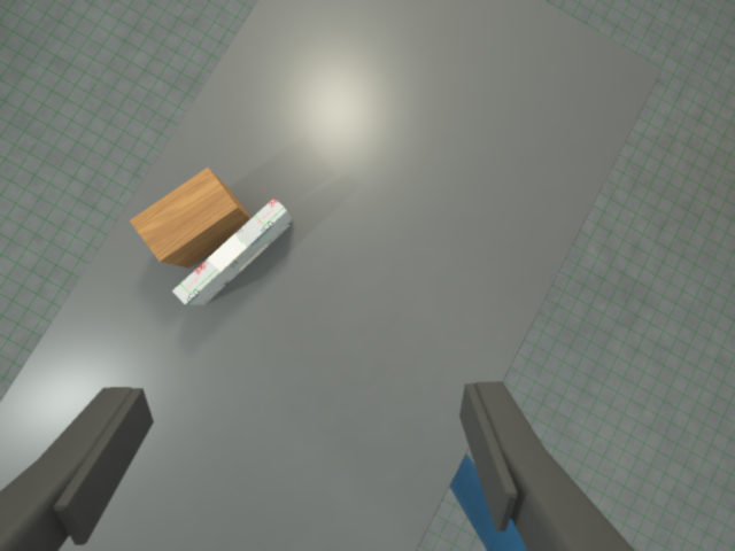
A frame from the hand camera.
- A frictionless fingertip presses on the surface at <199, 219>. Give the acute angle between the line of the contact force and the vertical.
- 0 deg
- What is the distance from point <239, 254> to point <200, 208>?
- 62 mm
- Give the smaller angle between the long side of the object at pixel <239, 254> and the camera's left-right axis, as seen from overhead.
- 44 deg
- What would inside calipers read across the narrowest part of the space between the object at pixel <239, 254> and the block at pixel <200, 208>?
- 14 mm
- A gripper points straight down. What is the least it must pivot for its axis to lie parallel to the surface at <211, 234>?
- 0 deg
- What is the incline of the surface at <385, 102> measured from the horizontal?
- 0 deg
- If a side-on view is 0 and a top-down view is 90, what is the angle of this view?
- 85 deg
